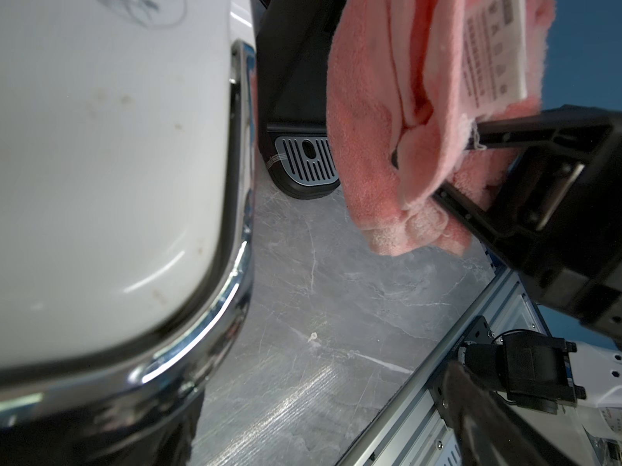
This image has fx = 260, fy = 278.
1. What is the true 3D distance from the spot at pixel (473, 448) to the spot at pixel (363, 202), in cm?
10.5 centimeters
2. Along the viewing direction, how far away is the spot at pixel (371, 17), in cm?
11.4 centimeters
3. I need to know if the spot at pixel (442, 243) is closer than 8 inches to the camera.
yes
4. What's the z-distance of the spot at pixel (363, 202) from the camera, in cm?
14.5 centimeters
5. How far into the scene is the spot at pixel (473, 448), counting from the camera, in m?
0.078 meters
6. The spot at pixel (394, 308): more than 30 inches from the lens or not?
no
